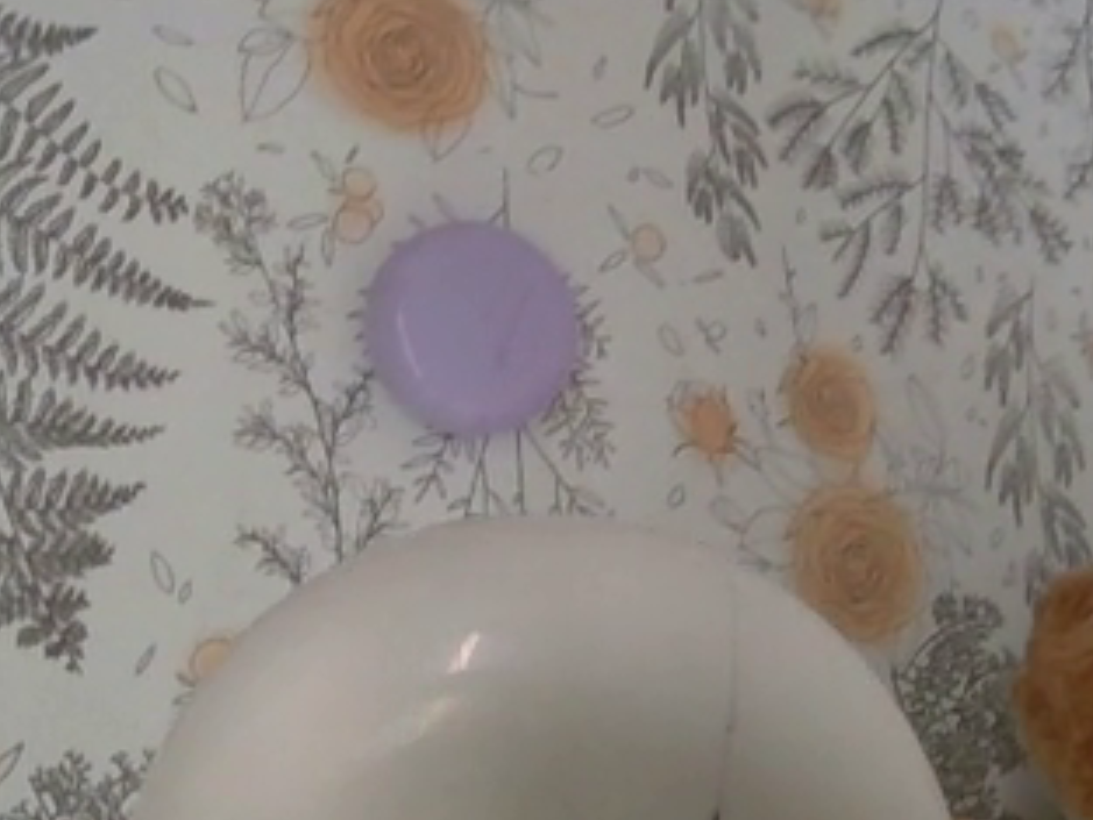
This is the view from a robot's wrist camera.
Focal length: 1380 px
[request] Is the width of the purple disc seen at 476,326 shorter than 8.8 centimetres? Write 1 for yes and 0 for no.
[reply] 1
[request] Against the white disc seen at 539,790 as a reference, what is the depth of the purple disc seen at 476,326 relative to the camera? Answer farther or closer.
[reply] farther
[request] Is the white disc seen at 539,790 down or up from the purple disc seen at 476,326, going by the image?
[reply] down
